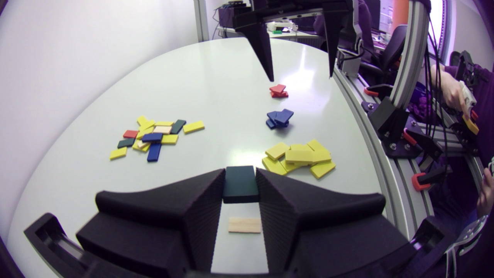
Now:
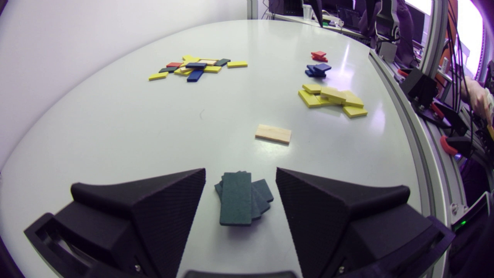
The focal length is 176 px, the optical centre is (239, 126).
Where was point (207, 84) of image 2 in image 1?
[167, 162]
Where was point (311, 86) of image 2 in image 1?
[274, 151]
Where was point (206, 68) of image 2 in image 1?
[163, 139]
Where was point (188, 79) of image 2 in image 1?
[148, 159]
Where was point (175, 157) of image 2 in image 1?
hidden
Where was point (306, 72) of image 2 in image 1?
[267, 123]
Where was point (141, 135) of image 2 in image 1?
hidden
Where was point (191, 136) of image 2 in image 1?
hidden
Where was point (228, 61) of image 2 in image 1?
[184, 123]
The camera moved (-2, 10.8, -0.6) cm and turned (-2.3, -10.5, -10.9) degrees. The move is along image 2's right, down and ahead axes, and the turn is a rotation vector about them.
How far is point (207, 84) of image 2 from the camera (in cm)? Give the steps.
Match in image 1: (167, 162)
Lens distortion: too large to triangulate
Depth by eye ≈ 30.3 cm
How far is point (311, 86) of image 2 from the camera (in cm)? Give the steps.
Match in image 1: (274, 151)
Lens distortion: too large to triangulate
Depth by eye ≈ 26.7 cm
